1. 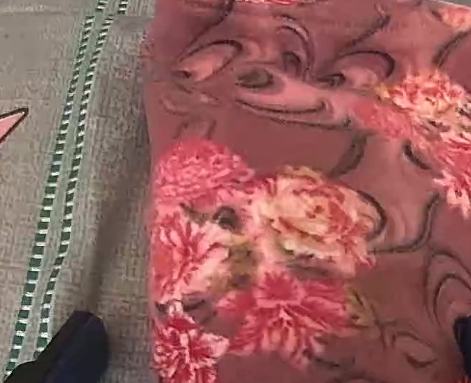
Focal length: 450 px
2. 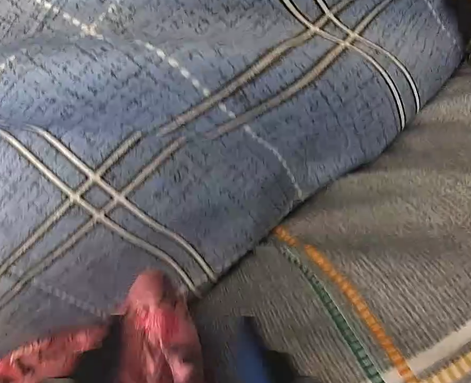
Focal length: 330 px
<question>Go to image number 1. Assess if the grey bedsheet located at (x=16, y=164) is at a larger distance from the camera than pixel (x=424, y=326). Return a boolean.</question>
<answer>True</answer>
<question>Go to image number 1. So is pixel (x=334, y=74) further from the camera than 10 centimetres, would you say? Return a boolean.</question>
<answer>True</answer>
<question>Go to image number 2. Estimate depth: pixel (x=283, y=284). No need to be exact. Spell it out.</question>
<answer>Seventeen centimetres</answer>
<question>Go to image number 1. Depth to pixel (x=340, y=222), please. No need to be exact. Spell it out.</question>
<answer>Eleven centimetres</answer>
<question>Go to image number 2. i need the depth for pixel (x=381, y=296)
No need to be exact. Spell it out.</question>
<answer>Fourteen centimetres</answer>
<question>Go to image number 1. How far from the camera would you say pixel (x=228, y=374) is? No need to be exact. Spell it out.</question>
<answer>Nine centimetres</answer>
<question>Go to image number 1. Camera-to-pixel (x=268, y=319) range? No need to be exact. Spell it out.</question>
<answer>Nine centimetres</answer>
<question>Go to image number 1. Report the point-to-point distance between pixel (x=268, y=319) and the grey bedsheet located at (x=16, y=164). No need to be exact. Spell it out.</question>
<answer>Ten centimetres</answer>
